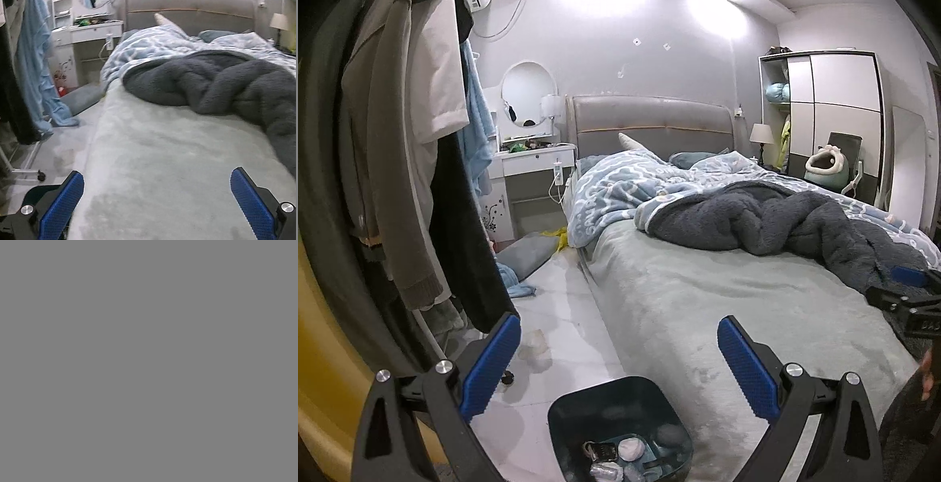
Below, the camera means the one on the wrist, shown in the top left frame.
The bin at (38,192) is how far from the camera? I need it in m. Answer: Roughly 0.472 metres
depth from camera for the point at (91,73)
I need it in m. Answer: Roughly 1.949 metres
Guess how far the point at (164,198) is from the lens. I need it in m. Answer: Roughly 0.272 metres
How much is the distance from the bin at (38,192) to the point at (91,73)? I need it in m. Answer: Roughly 1.680 metres
Depth to the point at (259,35), please. I need it in m. Answer: Roughly 1.858 metres
How far into the scene is the point at (294,188), counting from the camera? I need it in m. Answer: Roughly 0.240 metres
How far apart, point to point, are the point at (294,188) and the point at (266,66)? I need it in m. Answer: Roughly 0.312 metres
How far would I have to move to get from the point at (259,35) to the point at (164,198) in a straight line? I need it in m. Answer: Roughly 2.441 metres
